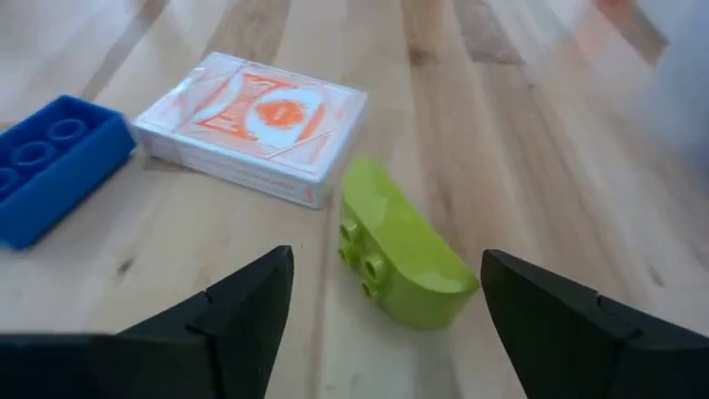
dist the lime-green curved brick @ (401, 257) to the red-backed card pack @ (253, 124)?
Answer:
3.8 inches.
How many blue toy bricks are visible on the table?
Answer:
There is one blue toy brick visible.
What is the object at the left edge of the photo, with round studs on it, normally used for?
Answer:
It is normally used for building toy structures by joining it with other bricks.
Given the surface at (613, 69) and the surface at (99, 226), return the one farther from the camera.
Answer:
The surface at (613, 69).
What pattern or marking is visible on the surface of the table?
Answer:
Wood grain with darker knots
